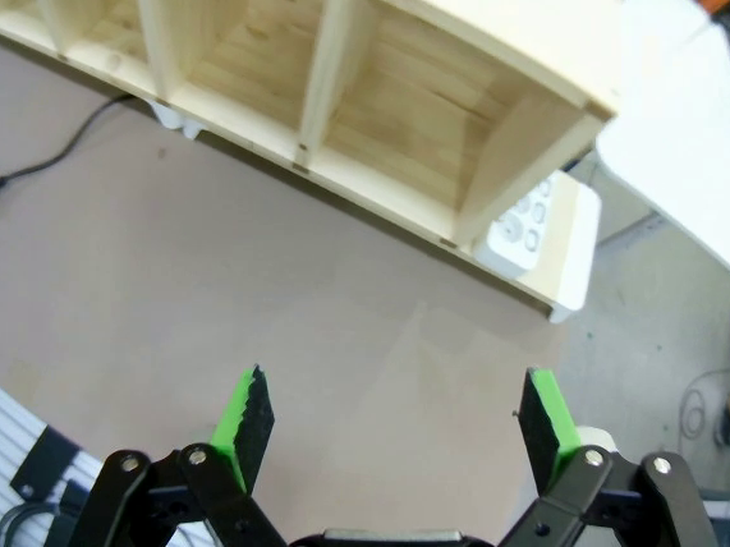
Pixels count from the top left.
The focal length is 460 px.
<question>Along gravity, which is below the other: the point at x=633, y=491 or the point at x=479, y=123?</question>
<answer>point at x=479, y=123</answer>
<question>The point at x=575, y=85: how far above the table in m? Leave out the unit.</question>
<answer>0.340</answer>
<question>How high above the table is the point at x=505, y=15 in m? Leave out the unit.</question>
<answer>0.340</answer>
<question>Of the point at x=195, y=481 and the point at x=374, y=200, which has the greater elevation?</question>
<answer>point at x=195, y=481</answer>
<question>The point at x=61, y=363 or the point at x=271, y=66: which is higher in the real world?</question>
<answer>point at x=271, y=66</answer>
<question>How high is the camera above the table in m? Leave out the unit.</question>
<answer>0.523</answer>
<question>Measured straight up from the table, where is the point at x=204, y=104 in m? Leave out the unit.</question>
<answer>0.071</answer>
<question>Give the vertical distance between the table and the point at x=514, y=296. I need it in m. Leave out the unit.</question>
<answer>0.000</answer>
